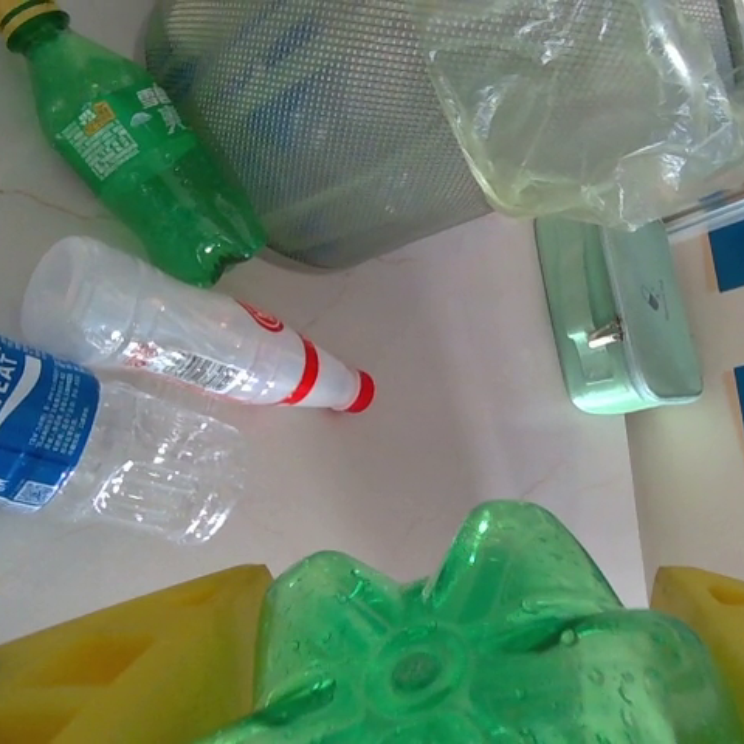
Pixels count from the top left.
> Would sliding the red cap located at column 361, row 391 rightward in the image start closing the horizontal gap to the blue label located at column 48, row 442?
no
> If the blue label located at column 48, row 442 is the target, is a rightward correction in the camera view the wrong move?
yes
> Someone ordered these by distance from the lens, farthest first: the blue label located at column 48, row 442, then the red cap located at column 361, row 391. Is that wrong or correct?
wrong
